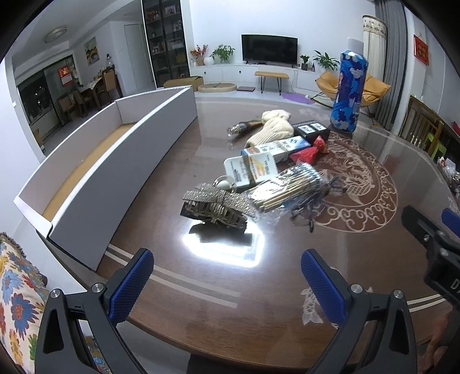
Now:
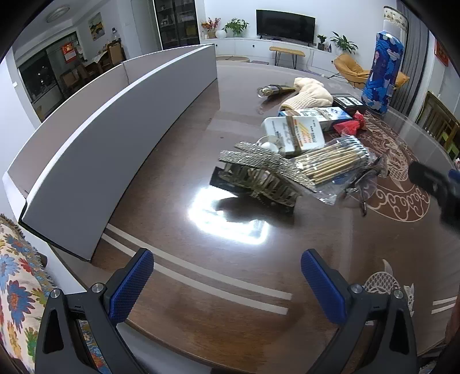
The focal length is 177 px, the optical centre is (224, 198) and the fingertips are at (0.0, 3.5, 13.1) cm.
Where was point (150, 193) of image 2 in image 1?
[141, 221]
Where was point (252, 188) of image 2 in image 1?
[211, 216]
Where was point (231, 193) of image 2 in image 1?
[198, 220]
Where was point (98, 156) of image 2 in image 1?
[102, 193]
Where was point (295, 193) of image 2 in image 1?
[242, 218]
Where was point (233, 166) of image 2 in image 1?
[193, 201]
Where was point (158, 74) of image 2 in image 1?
[146, 123]
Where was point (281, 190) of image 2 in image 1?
[230, 217]
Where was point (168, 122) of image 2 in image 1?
[154, 163]
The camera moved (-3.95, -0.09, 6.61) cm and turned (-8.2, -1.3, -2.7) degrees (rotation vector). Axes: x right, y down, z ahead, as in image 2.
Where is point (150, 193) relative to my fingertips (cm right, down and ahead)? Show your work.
Match in image 1: (141, 221)
Lens distortion: small
With the camera's turn undone = (141, 221) rotated by (8.2, 1.3, 2.7) degrees = (146, 192)
Disparity in x = 146 - 150 = -4 px, too small to triangulate
Depth ≈ 20.0 cm
Right of the camera ≈ -9.0 cm
Down from the camera ≈ -0.7 cm
Offset = (right, down, depth) - fingertips = (-9.0, -0.7, 20.0) - (0.0, 3.5, 13.1) = (-9.0, -4.2, 6.9) cm
Between the fingers? no
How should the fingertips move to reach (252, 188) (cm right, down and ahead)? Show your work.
Match in image 1: (211, 216)
Lens distortion: small
With the camera's turn undone = (211, 216) rotated by (8.2, 1.3, 2.7) degrees = (215, 190)
Disparity in x = 215 - 252 = -37 px
Pixels from centre = 215 - 224 = -9 px
Depth = (focal length × move right - pixels from centre × move ahead) / disparity = (177 × (-3.95) - (-9) × 6.61) / (-37) = (-699.15 - (-59.49)) / (-37) = -639.66 / (-37) = 17.3 cm
Right of the camera = (x - centre x) × depth / focal length = (252 - 224) × 17.3 / 177 = 2.7 cm
Down from the camera = (y - centre y) × depth / focal length = (188 - 198) × 17.3 / 177 = -1.0 cm
Offset = (right, down, depth) - fingertips = (2.7, -1.0, 17.3) - (0.0, 3.5, 13.1) = (2.7, -4.5, 4.2) cm
Between the fingers? no
